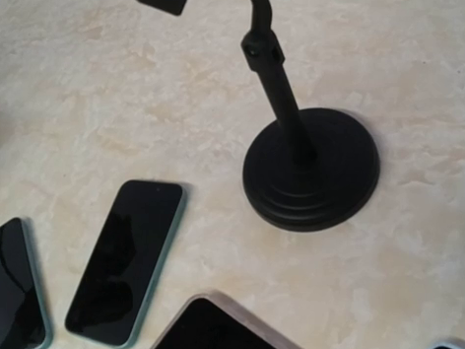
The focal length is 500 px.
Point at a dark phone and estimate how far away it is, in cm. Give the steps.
Pixel: (108, 304)
Edges: (95, 340), (157, 182)
Size in pixels = √((157 − 95)² + (340 − 182)²) = 170 px
Actual size ≈ 14.4 cm
Distance from the camera = focal length × actual size ÷ size in pixels = 500 × 14.4 ÷ 170 = 42.4 cm
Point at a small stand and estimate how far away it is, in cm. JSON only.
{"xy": [312, 163], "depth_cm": 39.3}
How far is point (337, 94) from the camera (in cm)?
45.0
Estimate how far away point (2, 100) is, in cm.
62.0
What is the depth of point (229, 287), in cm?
37.3
